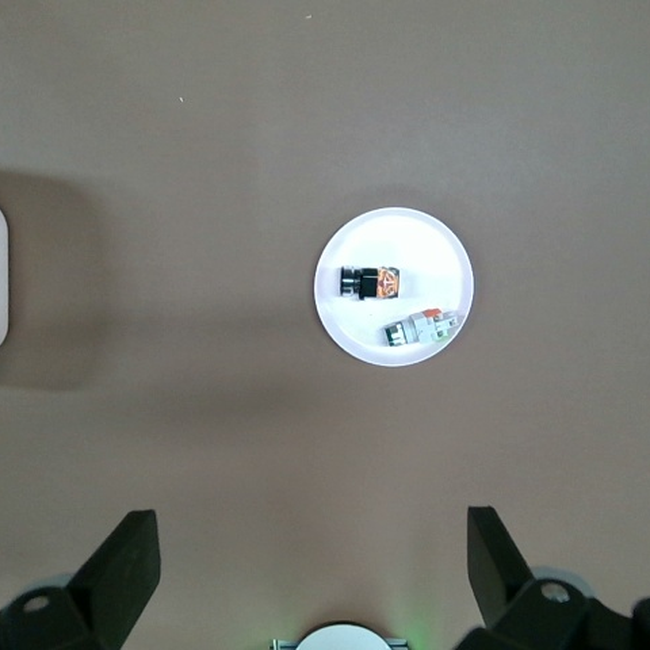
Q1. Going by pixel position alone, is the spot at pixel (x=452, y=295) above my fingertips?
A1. yes

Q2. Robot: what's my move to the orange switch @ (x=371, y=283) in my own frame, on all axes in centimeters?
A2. right: 4.3; up: 5.8; forward: 44.1

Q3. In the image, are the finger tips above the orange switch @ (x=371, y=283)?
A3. no

